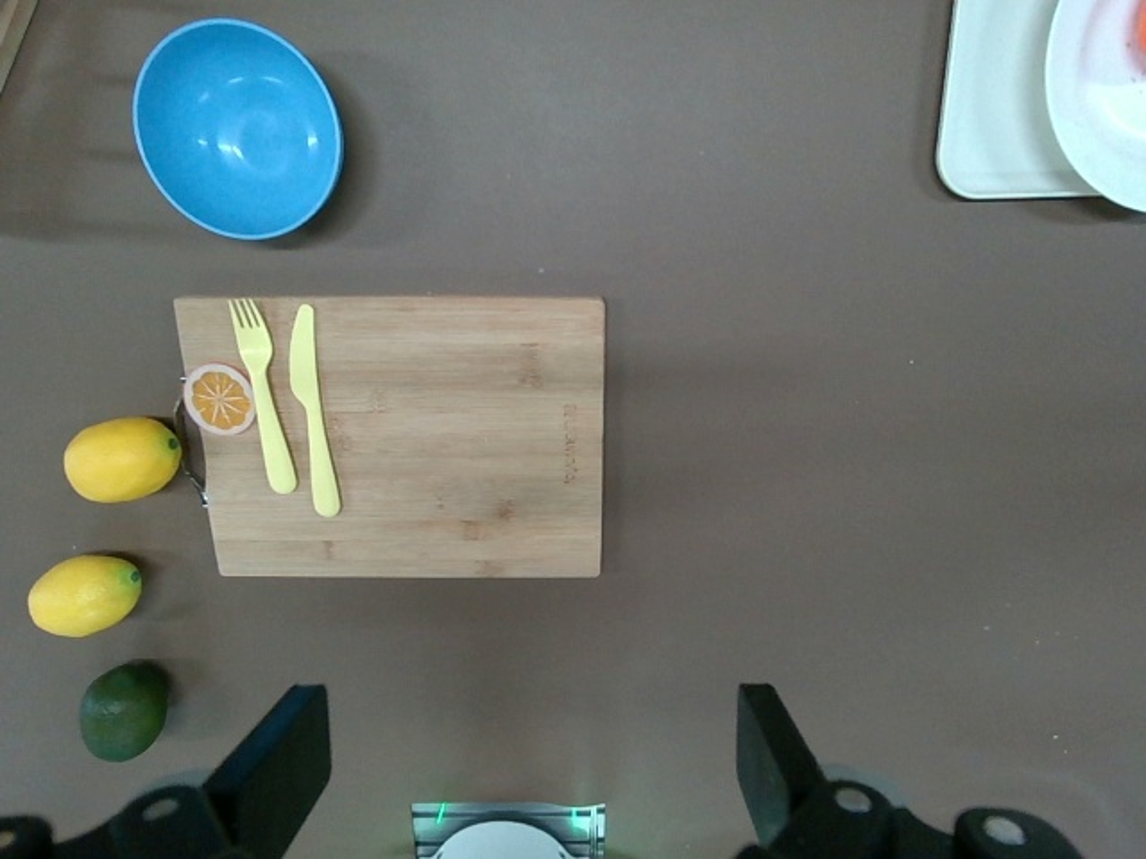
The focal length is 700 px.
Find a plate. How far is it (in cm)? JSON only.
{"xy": [1096, 58], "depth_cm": 49.4}
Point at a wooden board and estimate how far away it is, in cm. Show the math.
Position in the image: (462, 403)
Edge pixels: (203, 437), (602, 437)
Size in the image = 602 - 203 = 399 px
Physical size ≈ 32.2 cm
Distance = focal length · physical size / size in the image = 700 · 32.2 / 399 = 56.5 cm
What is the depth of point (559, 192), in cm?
51.8
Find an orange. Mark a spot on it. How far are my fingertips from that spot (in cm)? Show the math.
Where the fingertips would meet: pixel (535, 699), depth ≈ 16.4 cm
Orange: pixel (217, 392), depth ≈ 54.2 cm
Forward = object depth - fingertip depth = 54.2 - 16.4 = 37.8 cm
Right of the fingertips ≈ -27.3 cm
Down from the fingertips ≈ -9.7 cm
Distance = √(forward² + right² + down²) = √(37.8² + (-27.3)² + (-9.7)²) = 47.6 cm
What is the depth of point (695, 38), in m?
0.489
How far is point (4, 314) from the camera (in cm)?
53.7
